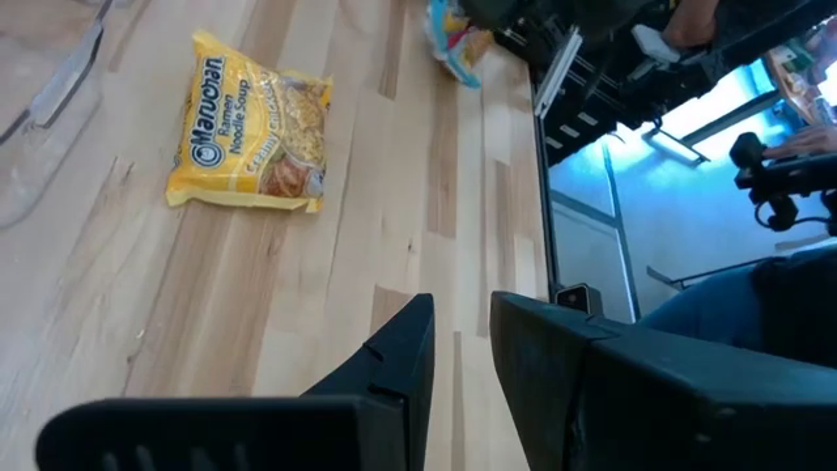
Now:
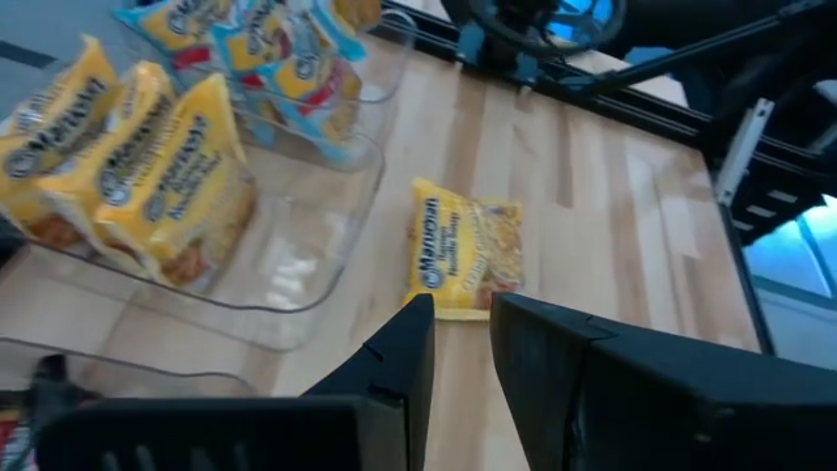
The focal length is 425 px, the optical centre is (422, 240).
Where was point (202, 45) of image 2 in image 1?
out of view
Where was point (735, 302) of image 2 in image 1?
[532, 207]
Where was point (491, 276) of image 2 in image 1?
[282, 158]
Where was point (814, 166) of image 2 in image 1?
[615, 95]
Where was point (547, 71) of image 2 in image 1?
out of view
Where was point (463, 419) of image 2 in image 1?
[239, 314]
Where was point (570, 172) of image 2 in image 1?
[398, 59]
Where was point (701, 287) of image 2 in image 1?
[506, 191]
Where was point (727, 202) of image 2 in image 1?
[542, 114]
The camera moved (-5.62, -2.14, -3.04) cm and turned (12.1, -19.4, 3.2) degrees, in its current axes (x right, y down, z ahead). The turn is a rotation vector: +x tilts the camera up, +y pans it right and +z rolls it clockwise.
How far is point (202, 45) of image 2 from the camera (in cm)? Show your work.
Match in image 1: out of view, so can't triangulate
Depth by eye ~ 41.3 cm
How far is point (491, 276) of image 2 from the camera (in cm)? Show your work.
Match in image 1: (282, 158)
Lens distortion: small
Without the rotation = (282, 158) rotated by (-12.1, 19.4, -3.2) degrees = (430, 255)
Disparity in x = 430 - 491 = -61 px
Pixels from centre = 430 - 422 = 8 px
Depth = (focal length * move right - pixels from centre * move ahead) / disparity = (425 * (-5.62) - 8 * (-3.04)) / (-61) = (-2388.5 - (-24.32)) / (-61) = -2364.18 / (-61) = 38.8 cm
